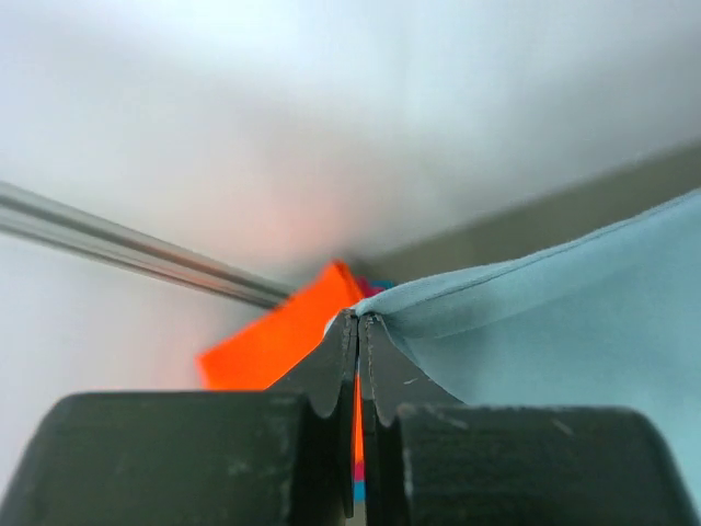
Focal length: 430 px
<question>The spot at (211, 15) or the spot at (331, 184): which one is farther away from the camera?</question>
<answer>spot at (331, 184)</answer>
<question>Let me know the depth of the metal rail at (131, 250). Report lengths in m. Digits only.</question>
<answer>0.416</answer>
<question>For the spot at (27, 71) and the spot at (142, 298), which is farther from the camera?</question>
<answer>spot at (142, 298)</answer>
